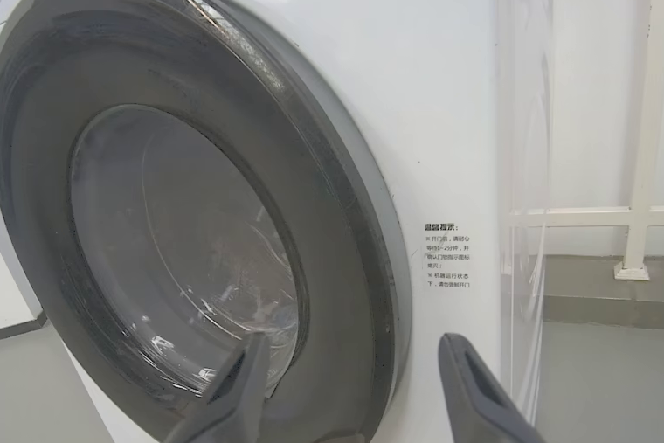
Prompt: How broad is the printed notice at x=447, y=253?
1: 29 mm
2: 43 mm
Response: 1

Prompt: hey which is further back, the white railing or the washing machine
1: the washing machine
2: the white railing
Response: 2

